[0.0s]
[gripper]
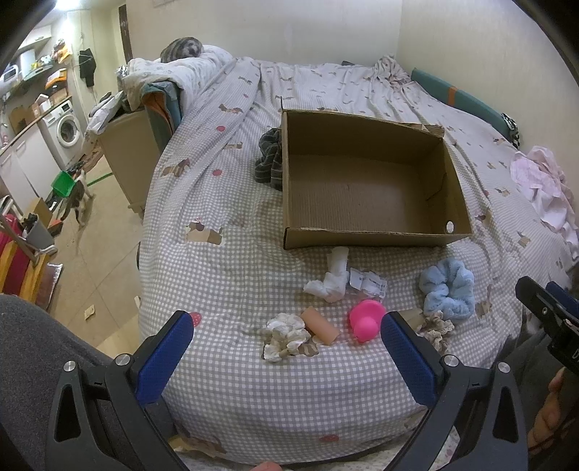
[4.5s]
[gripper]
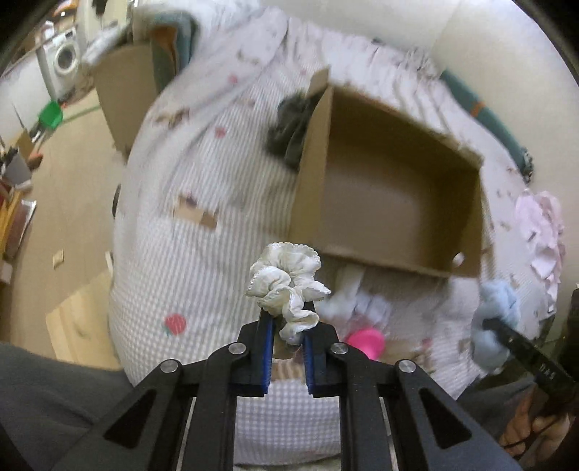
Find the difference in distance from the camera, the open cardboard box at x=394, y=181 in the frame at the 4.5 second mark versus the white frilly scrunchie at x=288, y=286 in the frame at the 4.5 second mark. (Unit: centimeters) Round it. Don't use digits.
Twenty-three centimetres
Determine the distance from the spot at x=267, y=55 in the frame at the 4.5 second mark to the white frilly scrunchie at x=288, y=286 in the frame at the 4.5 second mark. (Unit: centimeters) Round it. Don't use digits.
Sixty-nine centimetres
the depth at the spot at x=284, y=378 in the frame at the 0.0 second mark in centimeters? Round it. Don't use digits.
Twenty centimetres
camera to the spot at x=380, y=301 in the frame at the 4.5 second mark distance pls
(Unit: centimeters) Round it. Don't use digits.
Twenty-six centimetres
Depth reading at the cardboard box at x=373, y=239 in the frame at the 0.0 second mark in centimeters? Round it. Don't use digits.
Twenty-seven centimetres
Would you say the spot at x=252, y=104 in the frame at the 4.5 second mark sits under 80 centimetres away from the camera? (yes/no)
Yes
